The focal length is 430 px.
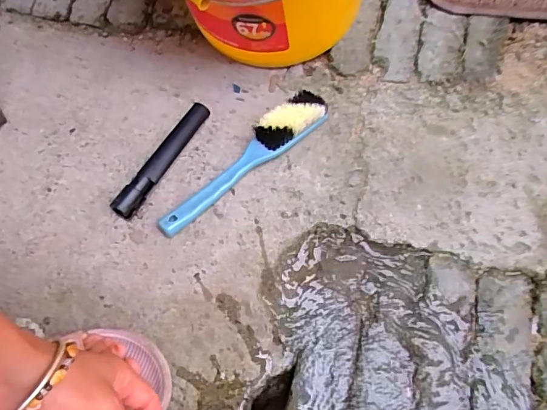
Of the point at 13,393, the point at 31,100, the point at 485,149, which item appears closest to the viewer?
the point at 13,393

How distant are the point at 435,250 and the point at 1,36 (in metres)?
0.622

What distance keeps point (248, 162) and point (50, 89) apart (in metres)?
0.282

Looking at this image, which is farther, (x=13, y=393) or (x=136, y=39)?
(x=136, y=39)

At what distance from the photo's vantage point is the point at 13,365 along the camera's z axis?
0.237 metres

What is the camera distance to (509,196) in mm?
466

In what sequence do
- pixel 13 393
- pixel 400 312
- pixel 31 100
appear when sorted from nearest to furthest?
pixel 13 393 < pixel 400 312 < pixel 31 100

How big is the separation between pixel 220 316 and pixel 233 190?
141mm

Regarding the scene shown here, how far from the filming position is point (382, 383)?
40.0 centimetres

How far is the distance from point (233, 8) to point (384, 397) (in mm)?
407

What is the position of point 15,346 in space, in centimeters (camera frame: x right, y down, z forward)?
(-14.3, 7.8, 24.0)

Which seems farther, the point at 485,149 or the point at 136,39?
the point at 136,39

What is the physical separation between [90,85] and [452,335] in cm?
50.5

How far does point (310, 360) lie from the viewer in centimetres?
40.8

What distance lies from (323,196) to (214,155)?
5.30 inches

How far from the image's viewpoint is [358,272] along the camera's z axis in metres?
0.440

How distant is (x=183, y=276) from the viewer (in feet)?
1.444

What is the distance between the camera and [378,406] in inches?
15.50

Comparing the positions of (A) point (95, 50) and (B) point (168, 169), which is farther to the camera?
(A) point (95, 50)

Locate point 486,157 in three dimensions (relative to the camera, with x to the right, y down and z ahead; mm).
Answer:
(240, -53, 487)

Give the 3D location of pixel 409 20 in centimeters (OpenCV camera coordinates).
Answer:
(17.7, -24.1, 56.6)

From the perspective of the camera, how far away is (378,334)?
41.6cm

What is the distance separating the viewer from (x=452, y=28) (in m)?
0.558
